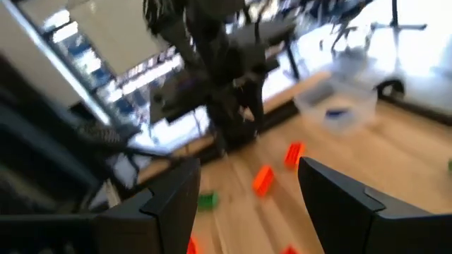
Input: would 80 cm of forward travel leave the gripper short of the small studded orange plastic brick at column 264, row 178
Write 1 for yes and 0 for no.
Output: 0
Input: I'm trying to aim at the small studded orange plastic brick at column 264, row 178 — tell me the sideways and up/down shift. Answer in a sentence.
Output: Move 6.3 cm to the right and 22.8 cm down to align with the small studded orange plastic brick at column 264, row 178.
